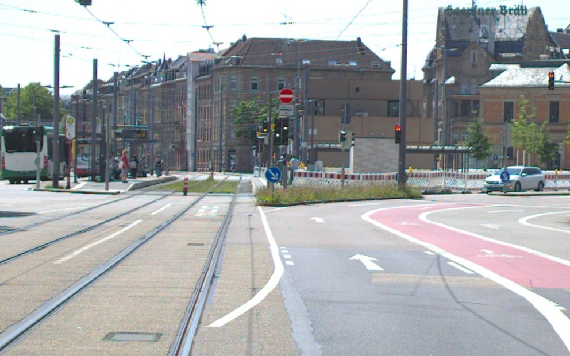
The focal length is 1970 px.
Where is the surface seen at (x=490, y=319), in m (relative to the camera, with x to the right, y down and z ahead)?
(2.15, 1.47, 20.48)

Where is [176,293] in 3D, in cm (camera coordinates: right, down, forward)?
(-120, 126, 2180)

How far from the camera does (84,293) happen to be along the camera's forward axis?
21.6 m

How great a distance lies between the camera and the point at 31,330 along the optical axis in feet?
55.5

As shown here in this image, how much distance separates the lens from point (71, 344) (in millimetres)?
15551

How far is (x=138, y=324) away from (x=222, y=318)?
1083 mm

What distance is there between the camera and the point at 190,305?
19.9 metres

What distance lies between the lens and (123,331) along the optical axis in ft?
55.5

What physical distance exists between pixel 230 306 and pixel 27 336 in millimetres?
3863

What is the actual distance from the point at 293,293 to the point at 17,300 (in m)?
3.64

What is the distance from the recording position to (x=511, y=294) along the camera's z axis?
79.6 feet

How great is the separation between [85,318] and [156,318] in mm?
650

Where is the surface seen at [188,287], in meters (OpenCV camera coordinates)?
(-1.13, 1.27, 23.03)

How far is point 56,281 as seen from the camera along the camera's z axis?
2349 cm

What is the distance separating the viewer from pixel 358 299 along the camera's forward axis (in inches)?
875

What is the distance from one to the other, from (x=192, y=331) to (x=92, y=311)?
219 centimetres

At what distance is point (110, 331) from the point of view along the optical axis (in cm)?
1690
